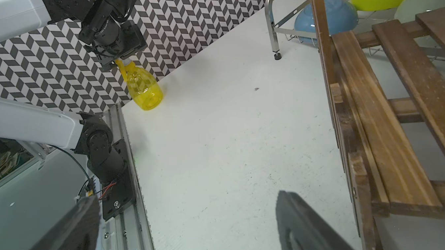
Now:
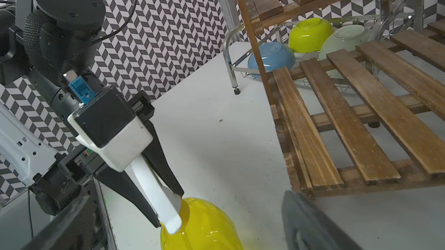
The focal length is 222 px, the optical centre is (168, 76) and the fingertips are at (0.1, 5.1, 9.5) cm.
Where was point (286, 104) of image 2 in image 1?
[351, 82]
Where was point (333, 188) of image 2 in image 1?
[422, 209]
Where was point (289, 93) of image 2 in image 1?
[356, 67]
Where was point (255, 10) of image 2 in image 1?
out of view
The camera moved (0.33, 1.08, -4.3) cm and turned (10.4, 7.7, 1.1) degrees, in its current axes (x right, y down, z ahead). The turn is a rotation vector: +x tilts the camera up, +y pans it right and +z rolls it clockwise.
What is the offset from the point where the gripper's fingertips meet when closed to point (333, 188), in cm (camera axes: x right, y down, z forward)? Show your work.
In image 1: (422, 209)
Lens distortion: small
Without the rotation = (422, 209) rotated by (-10.4, -7.7, -1.1) degrees = (390, 242)
Disparity in x = 390 - 333 = 57 px
Pixels from centre = 390 - 168 = 222 px
Depth = (focal length · move right - pixels from centre · move ahead) / disparity = (222 · 0.33 - 222 · (-4.3)) / 57 = (73.26 - (-954.6)) / 57 = 1027.86 / 57 = 18.0 cm
Right of the camera ≈ 13.3 cm
Down from the camera ≈ 8.6 cm
From the fingertips = (right, down, depth) - fingertips = (13.3, 8.6, 18.0) - (0.1, 5.1, 9.5) = (13.2, 3.5, 8.5) cm
Between the fingers? no
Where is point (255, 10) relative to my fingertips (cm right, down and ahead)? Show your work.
In image 1: out of view, so can't triangulate
Depth by eye ≈ 25.9 cm
Right of the camera ≈ 10.1 cm
Down from the camera ≈ -7.3 cm
From the fingertips = (right, down, depth) - fingertips = (10.1, -7.3, 25.9) - (0.1, 5.1, 9.5) = (10.0, -12.4, 16.4) cm
Between the fingers? no
